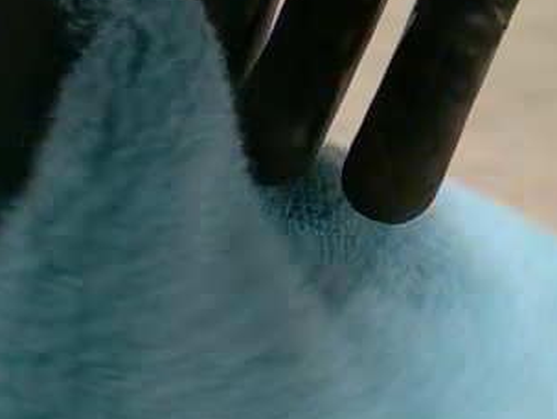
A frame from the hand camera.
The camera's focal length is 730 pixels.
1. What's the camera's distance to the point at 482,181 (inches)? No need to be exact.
25 in
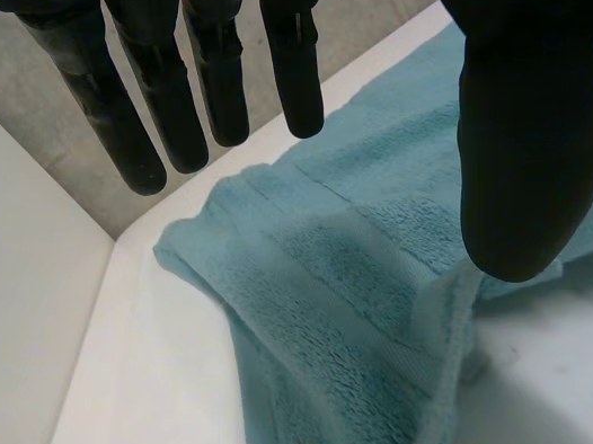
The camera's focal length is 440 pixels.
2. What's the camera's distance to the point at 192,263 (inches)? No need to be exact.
14 in
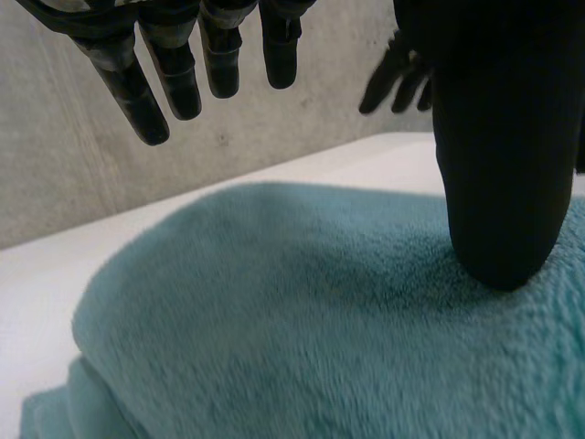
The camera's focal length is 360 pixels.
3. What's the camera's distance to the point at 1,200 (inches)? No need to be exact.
19 in
